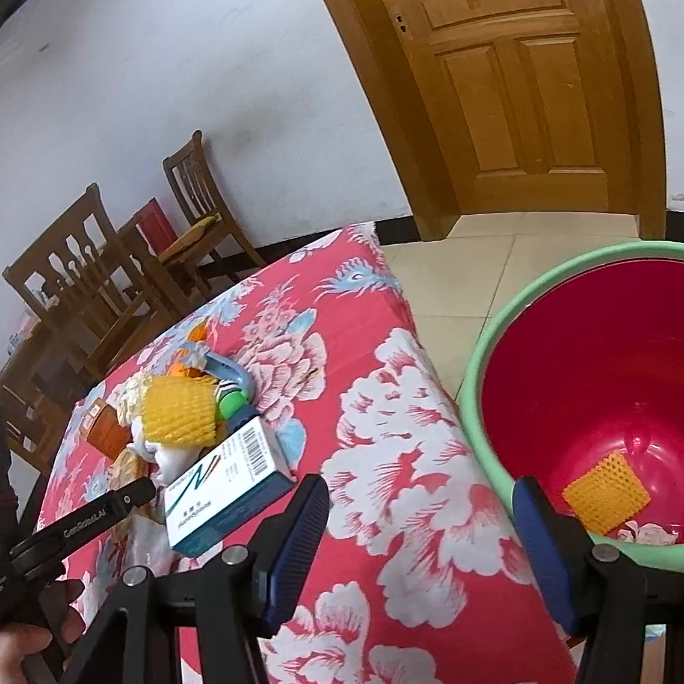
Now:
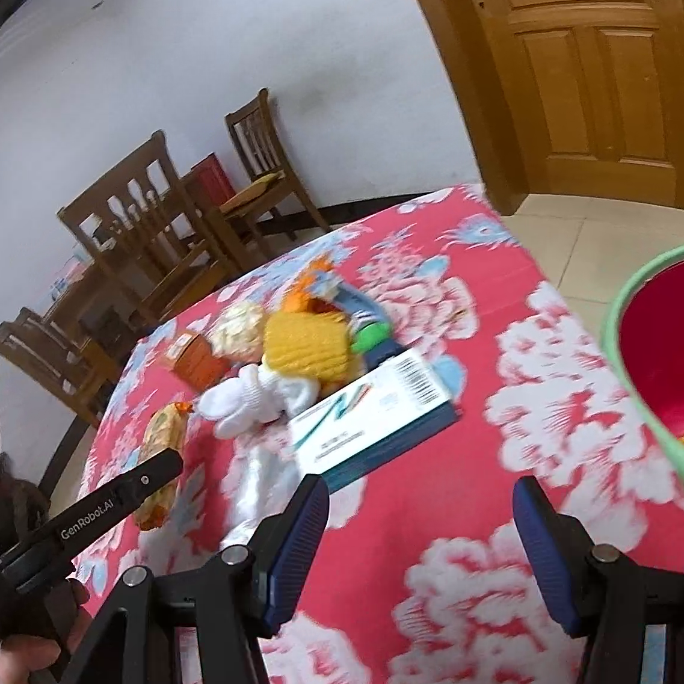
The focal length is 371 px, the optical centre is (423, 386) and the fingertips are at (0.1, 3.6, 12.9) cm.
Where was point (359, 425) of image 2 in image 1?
[209, 495]
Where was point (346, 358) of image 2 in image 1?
[214, 426]
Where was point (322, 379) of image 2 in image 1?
[199, 446]
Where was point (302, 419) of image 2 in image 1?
[173, 488]
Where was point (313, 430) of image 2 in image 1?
[179, 499]
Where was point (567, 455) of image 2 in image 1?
[388, 522]
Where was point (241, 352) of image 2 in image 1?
[137, 421]
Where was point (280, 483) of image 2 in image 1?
[158, 547]
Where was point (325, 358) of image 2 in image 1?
[195, 427]
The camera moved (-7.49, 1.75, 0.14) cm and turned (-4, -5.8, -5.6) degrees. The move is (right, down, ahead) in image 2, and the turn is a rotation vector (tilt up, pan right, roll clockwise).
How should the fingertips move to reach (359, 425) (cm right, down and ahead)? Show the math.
Same point in image 1: (209, 495)
Lens distortion: too large to triangulate
Depth ≈ 19.5 cm
Right of the camera = (x - centre x) × depth / focal length = (359 - 423) × 19.5 / 371 = -3.4 cm
Down from the camera = (y - centre y) × depth / focal length = (425 - 386) × 19.5 / 371 = 2.0 cm
From the fingertips = (right, down, depth) - fingertips = (-3.4, 2.0, 19.5) - (0.1, 3.6, 12.9) = (-3.5, -1.6, 6.6) cm
Between the fingers? no
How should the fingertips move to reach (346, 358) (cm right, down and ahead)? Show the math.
Same point in image 1: (214, 426)
Lens distortion: too large to triangulate
Depth ≈ 22.9 cm
Right of the camera ≈ -4.9 cm
Down from the camera ≈ -1.8 cm
From the fingertips = (right, down, depth) - fingertips = (-4.9, -1.8, 22.9) - (0.1, 3.6, 12.9) = (-5.0, -5.4, 10.0) cm
Between the fingers? no
